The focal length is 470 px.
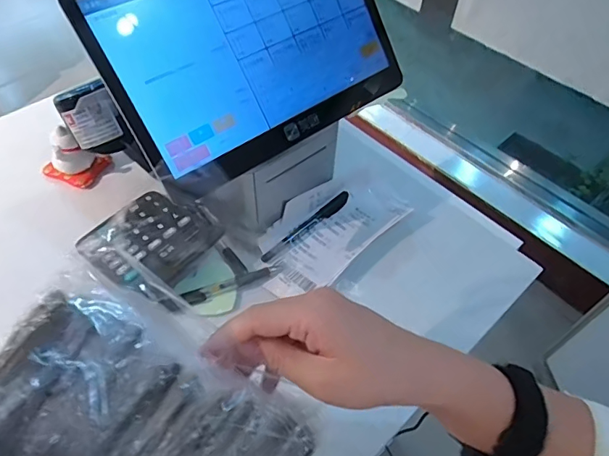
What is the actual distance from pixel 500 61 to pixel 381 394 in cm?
202.9

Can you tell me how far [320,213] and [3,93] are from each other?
2.123 metres

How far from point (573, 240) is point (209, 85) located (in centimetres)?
142.6

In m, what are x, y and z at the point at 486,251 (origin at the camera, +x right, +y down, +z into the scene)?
(0.224, 0.029, 0.575)

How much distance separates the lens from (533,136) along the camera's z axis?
2.130 meters

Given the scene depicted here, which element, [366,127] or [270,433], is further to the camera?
[366,127]

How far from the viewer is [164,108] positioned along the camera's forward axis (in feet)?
1.241

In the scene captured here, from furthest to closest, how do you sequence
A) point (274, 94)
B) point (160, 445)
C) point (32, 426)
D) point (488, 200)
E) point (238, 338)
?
point (488, 200)
point (274, 94)
point (238, 338)
point (160, 445)
point (32, 426)

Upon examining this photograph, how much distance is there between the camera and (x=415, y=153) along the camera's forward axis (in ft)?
5.639

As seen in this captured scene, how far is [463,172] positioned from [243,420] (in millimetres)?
1528

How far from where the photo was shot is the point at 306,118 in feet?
1.471

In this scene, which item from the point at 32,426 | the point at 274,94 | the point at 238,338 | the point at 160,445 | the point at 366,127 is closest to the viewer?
the point at 32,426

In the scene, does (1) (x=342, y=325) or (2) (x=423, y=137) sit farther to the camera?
(2) (x=423, y=137)

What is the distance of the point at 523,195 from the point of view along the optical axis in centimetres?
155.5

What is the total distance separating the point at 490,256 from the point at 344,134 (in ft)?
0.841

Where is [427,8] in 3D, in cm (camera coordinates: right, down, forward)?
(54.9, -98.2, 207.9)

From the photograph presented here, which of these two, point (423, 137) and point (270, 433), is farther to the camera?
point (423, 137)

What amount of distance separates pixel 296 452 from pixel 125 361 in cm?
13.0

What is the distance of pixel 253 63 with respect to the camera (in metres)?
0.417

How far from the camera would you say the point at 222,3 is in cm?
40.1

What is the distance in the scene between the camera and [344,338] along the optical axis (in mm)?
275

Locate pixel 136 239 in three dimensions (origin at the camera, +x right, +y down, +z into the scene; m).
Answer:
(-0.191, 0.013, 0.529)

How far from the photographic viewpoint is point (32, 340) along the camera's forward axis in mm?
224
